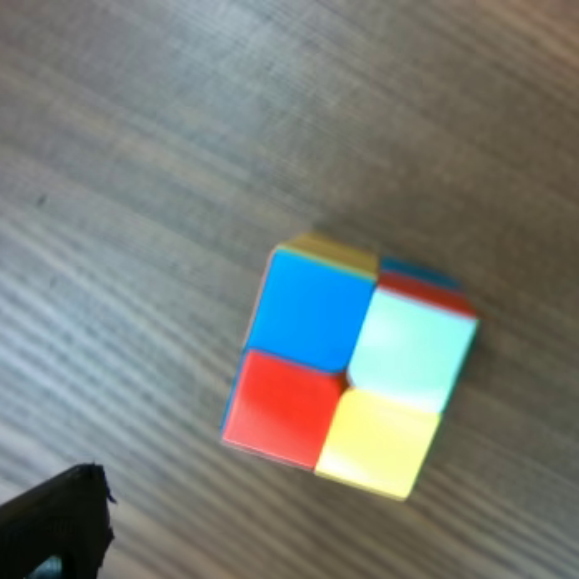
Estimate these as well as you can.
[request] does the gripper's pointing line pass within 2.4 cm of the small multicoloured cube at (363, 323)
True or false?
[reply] True.
